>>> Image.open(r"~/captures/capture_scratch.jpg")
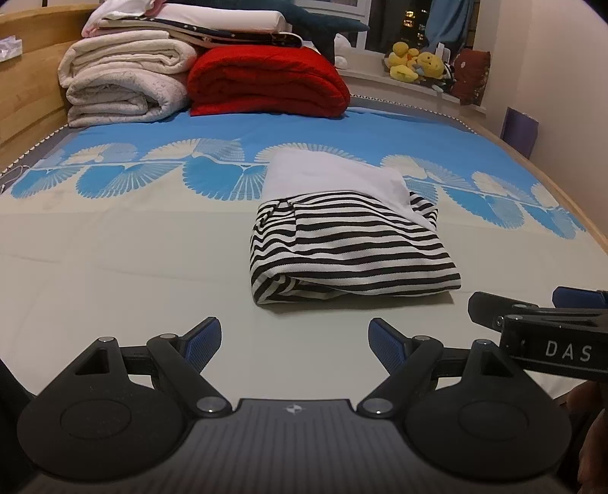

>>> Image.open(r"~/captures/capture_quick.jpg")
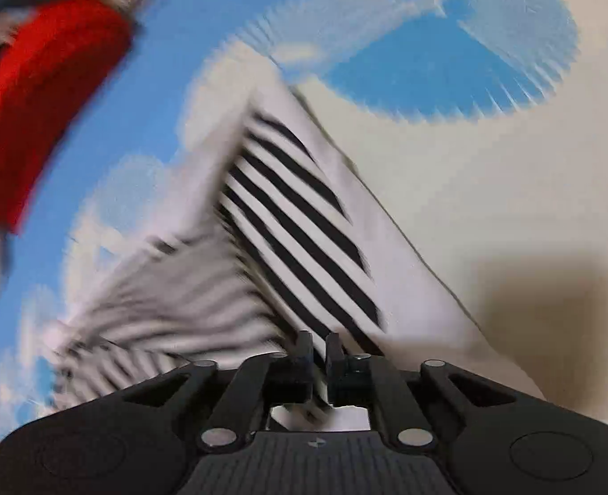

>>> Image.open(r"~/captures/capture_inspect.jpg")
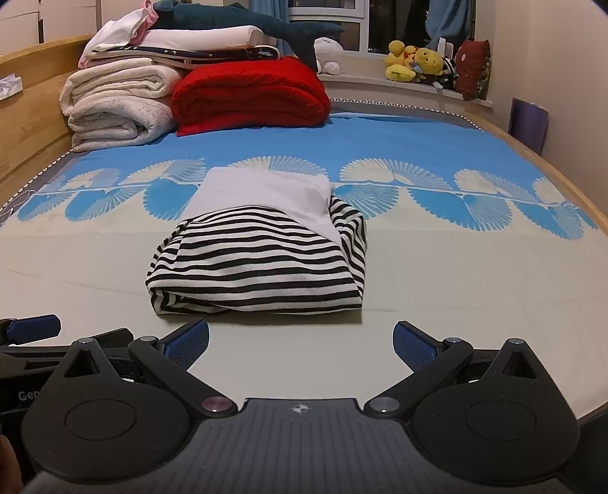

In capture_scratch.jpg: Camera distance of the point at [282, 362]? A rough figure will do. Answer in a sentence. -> The range from the camera to the point at [282, 362] is 27 cm.
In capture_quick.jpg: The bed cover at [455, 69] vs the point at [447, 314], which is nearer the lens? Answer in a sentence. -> Looking at the bed cover at [455, 69] and the point at [447, 314], what sits nearer the lens is the point at [447, 314].
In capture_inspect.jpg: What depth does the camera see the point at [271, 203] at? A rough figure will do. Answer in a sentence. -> The point at [271, 203] has a depth from the camera of 39 cm.
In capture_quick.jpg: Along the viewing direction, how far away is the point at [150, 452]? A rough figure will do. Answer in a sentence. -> Seen from the camera, the point at [150, 452] lies at a depth of 5 cm.
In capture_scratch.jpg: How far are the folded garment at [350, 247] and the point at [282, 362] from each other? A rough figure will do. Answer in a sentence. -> From the folded garment at [350, 247] to the point at [282, 362] it is 14 cm.
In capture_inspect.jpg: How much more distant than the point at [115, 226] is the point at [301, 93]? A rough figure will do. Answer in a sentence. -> The depth gap between the point at [115, 226] and the farther point at [301, 93] is 35 cm.
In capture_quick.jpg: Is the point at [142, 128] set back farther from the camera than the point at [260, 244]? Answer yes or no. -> yes
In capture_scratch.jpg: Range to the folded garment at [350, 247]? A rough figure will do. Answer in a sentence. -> By my estimate, the folded garment at [350, 247] is 31 cm from the camera.
